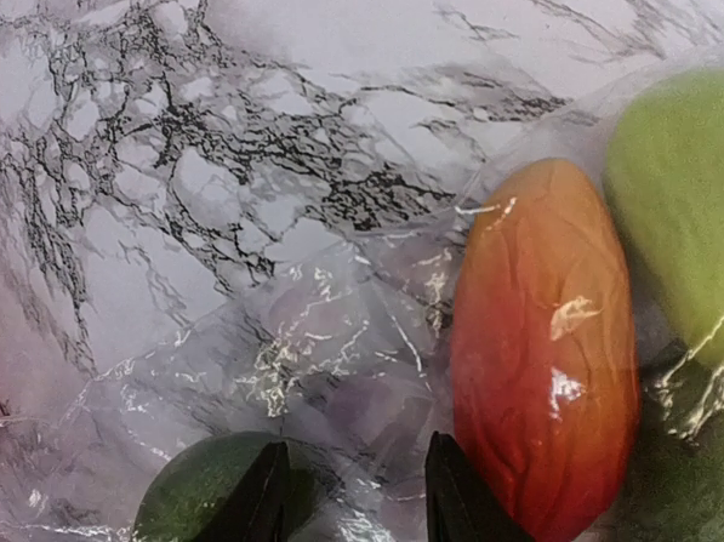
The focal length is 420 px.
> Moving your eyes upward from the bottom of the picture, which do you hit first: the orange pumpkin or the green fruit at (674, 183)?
The orange pumpkin
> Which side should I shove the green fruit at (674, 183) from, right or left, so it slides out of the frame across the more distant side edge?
Right
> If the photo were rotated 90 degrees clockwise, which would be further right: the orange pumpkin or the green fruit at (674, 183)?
The green fruit
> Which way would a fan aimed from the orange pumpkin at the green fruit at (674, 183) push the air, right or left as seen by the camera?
Right
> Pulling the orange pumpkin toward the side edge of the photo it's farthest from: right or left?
Left
